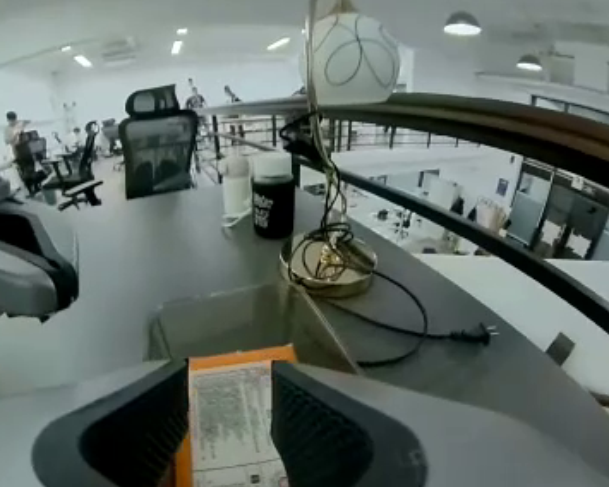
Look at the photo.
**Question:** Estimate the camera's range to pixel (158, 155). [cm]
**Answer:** It's about 118.7 centimetres away.

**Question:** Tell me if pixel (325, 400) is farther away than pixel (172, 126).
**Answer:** no

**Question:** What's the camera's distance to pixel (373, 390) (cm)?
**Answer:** Close to 8.9 centimetres.

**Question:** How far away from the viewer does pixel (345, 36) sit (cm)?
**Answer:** Its depth is about 25.9 centimetres.

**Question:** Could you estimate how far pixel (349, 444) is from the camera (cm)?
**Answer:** Pixel (349, 444) sits about 6.9 centimetres away.

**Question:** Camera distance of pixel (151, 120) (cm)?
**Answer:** Depth: 114.8 centimetres.

